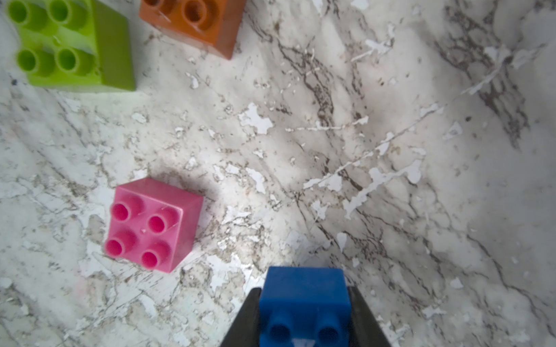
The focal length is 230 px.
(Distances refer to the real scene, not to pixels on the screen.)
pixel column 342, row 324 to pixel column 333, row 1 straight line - 12 centimeters
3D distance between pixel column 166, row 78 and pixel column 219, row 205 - 6 centimeters
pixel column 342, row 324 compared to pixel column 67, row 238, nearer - Pixel column 342, row 324
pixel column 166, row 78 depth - 12 centimeters
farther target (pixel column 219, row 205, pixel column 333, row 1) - Pixel column 219, row 205
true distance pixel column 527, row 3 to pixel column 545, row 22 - 1 centimeter
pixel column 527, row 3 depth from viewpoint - 9 centimeters
